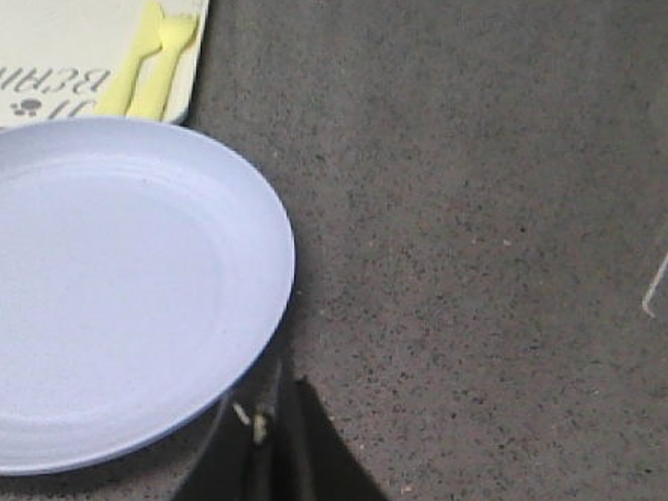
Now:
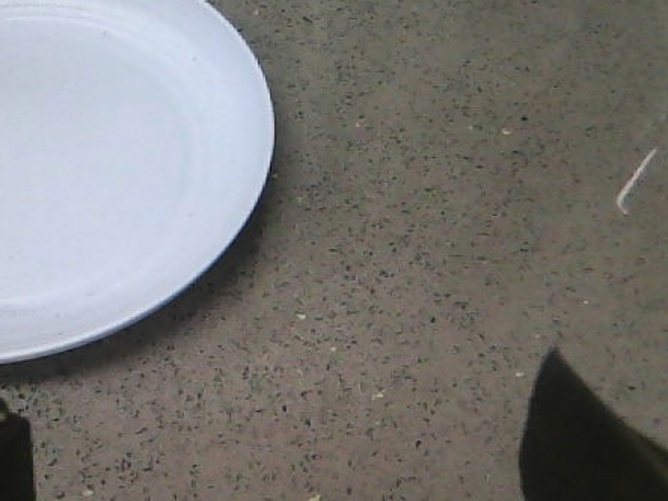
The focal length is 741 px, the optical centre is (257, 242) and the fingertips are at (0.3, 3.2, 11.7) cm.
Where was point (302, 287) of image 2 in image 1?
[329, 391]
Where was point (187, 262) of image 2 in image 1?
[222, 373]
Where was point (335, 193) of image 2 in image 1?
[354, 305]
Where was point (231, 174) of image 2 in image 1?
[258, 294]
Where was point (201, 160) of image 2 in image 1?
[231, 283]
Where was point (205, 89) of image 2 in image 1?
[233, 222]
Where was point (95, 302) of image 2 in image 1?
[142, 414]
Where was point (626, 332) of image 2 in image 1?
[638, 419]
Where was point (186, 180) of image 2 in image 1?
[219, 301]
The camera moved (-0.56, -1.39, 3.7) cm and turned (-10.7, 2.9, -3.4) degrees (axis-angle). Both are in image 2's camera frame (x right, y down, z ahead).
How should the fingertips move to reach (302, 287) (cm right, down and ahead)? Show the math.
Same point in image 1: (329, 391)
Lens distortion: small
With the camera's turn undone = (329, 391) rotated by (10.7, -2.9, 3.4) degrees = (285, 253)
Disparity in y = 253 - 287 = -34 px
Pixels from centre = 253 - 242 = 11 px
Depth = (focal length × move down - pixels from centre × move ahead) / disparity = (741 × (-1.39) - 11 × 3.7) / (-34) = (-1029.99 - 40.7) / (-34) = -1070.69 / (-34) = 31.5 cm
Right of the camera = (x - centre x) × depth / focal length = (302 - 257) × 31.5 / 741 = 1.9 cm
Down from the camera = (y - centre y) × depth / focal length = (287 - 242) × 31.5 / 741 = 1.9 cm
From the fingertips = (right, down, depth) - fingertips = (1.9, 1.9, 31.5) - (0.3, 3.2, 11.7) = (1.6, -1.3, 19.8) cm
Would the fingertips close on that exact spot? no
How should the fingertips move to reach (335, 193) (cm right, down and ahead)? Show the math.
Same point in image 1: (354, 305)
Lens distortion: small
With the camera's turn undone = (354, 305) rotated by (10.7, -2.9, 3.4) degrees = (316, 171)
Disparity in y = 171 - 193 = -22 px
Pixels from centre = 171 - 242 = -71 px
Depth = (focal length × move down - pixels from centre × move ahead) / disparity = (741 × (-1.39) - (-71) × 3.7) / (-22) = (-1029.99 - (-262.7)) / (-22) = -767.29 / (-22) = 34.9 cm
Right of the camera = (x - centre x) × depth / focal length = (335 - 257) × 34.9 / 741 = 3.7 cm
Down from the camera = (y - centre y) × depth / focal length = (193 - 242) × 34.9 / 741 = -2.3 cm
From the fingertips = (right, down, depth) - fingertips = (3.7, -2.3, 34.9) - (0.3, 3.2, 11.7) = (3.4, -5.5, 23.2) cm
Would the fingertips close on that exact spot? no
